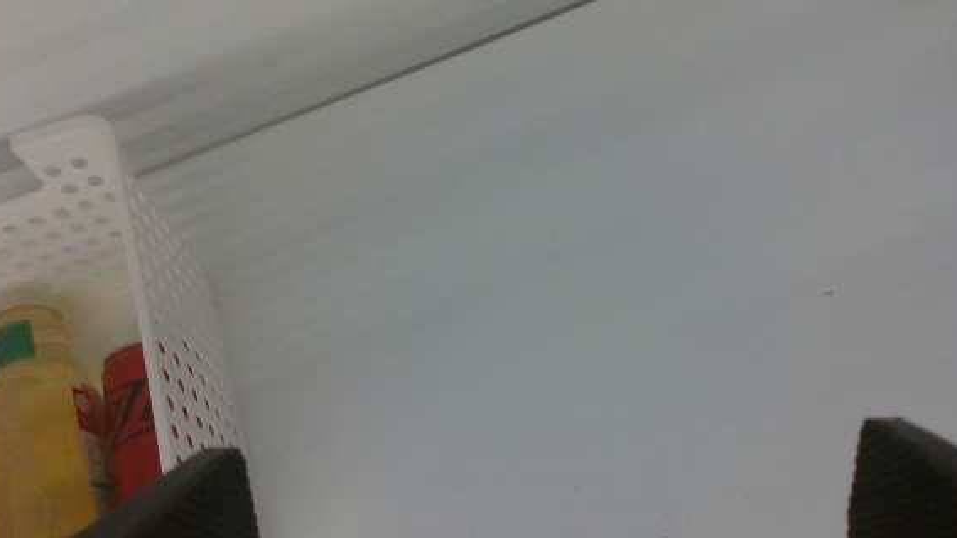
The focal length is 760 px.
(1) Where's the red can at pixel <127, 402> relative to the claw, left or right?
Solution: Left, that's it.
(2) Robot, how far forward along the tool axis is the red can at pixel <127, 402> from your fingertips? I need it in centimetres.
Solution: Roughly 27.0cm ahead of the tips.
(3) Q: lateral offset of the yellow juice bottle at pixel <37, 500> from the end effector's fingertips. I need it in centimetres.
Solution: Estimate: 25.2cm to the left.
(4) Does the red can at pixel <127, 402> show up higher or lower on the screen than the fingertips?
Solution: The red can at pixel <127, 402> is higher in the frame.
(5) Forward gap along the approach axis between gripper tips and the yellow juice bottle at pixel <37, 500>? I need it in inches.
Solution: Looks like 9.2in.
